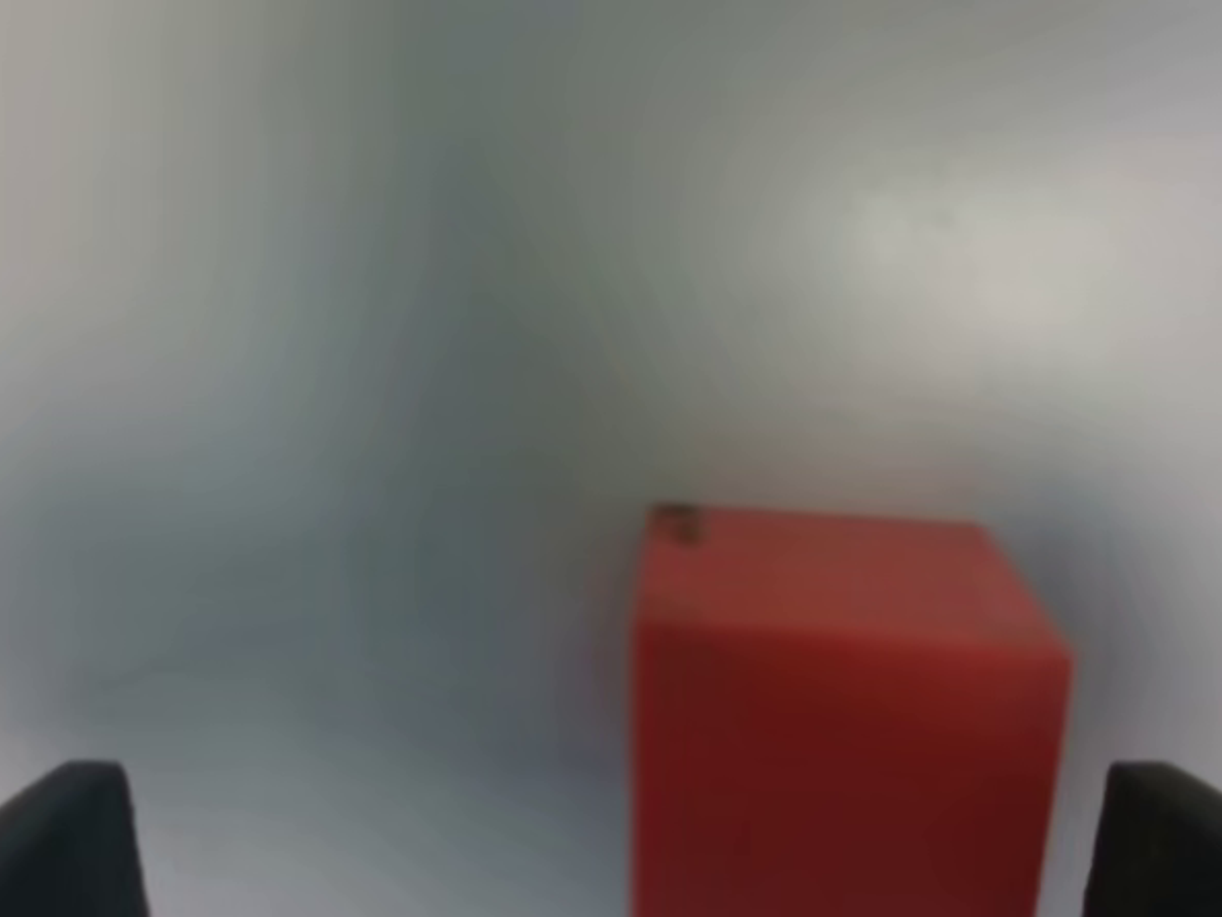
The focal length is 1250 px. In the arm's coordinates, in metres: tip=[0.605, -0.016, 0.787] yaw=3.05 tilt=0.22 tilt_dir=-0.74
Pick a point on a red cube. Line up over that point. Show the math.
Red cube: pixel (837, 753)
Spot straight below the gripper: (624, 806)
Error right in the image ≈ 0.020 m
Error up in the image ≈ 0.008 m
Image right, in the arm's axes = (cos(yaw), sin(yaw)) = (cos(3.05), sin(3.05)) = (-0.996, 0.091)
Image up, in the arm's axes = (-sin(yaw), cos(yaw)) = (-0.091, -0.996)
Move = error right * image right + error up * image up = 0.020 * (-0.996, 0.091) + 0.008 * (-0.091, -0.996) = (-0.021, -0.006) m
Target = tip + move = (0.605, -0.016) + (-0.021, -0.006) = (0.584, -0.022) m
Length of the move = sqrt((-0.021)^2 + (-0.006)^2) = 0.022 m
Lined up before the move (within 0.02 m)? 0.022 >= 0.02, so no
